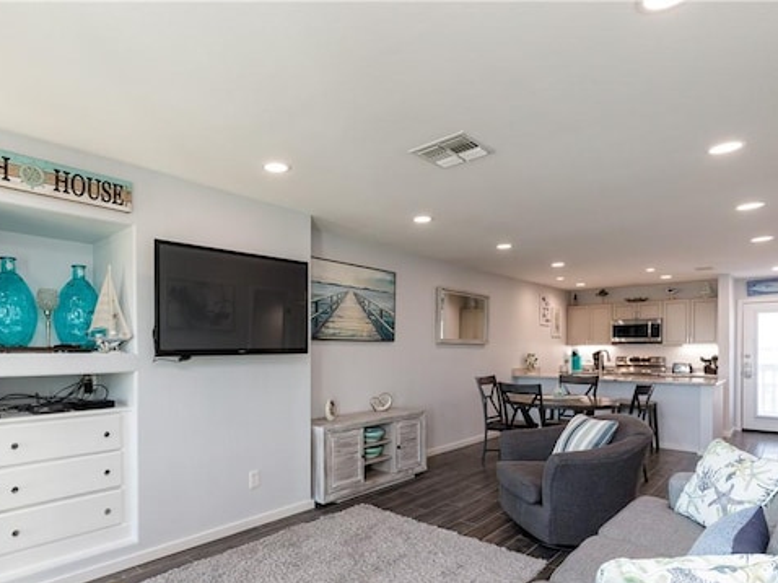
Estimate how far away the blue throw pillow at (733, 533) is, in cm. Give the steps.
Endpoints: (692, 545), (769, 542)
True size ~ 23.6 cm
Apparent size = sqrt((769 - 692)**2 + (545 - 542)**2) = 77 px
Focal length ~ 480 px
Depth = focal length * true size / apparent size = 480 * 23.6 / 77 = 147.1 cm
